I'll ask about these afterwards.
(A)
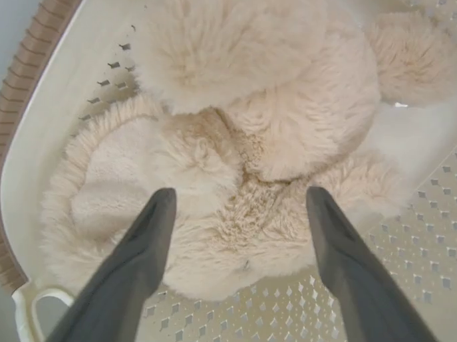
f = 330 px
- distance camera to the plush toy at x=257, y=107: 15 centimeters
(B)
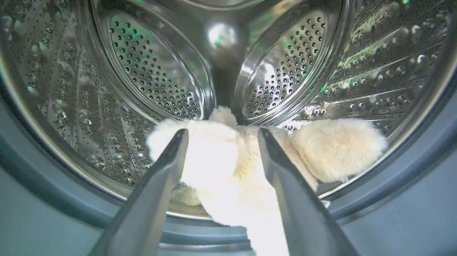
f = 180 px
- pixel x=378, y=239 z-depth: 14 centimeters
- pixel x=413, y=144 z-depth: 15 centimeters
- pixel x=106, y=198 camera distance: 15 centimeters
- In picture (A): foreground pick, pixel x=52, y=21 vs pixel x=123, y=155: pixel x=52, y=21
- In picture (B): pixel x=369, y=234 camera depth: 15 centimeters
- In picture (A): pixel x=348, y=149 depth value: 18 centimeters
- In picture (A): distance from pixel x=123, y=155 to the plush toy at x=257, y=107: 8 centimeters
